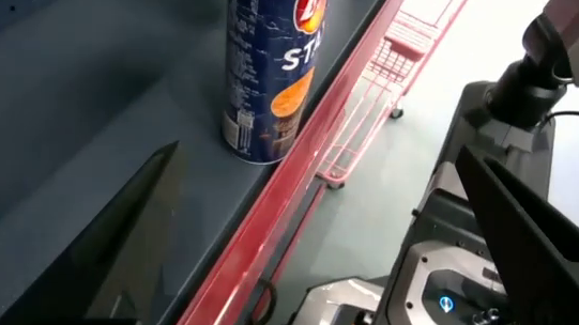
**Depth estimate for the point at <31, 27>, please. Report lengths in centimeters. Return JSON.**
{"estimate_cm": 34.8}

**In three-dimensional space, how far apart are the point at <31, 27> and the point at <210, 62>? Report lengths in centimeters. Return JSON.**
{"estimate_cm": 17.3}

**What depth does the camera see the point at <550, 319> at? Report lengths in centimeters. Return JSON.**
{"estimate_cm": 8.0}

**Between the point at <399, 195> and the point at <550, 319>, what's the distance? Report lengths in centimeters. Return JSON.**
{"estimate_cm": 146.0}

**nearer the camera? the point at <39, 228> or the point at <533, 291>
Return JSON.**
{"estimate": "point at <533, 291>"}

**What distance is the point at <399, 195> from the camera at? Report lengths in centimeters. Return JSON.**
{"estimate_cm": 147.9}

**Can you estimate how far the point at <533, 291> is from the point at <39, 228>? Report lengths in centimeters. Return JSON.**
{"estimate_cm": 29.0}

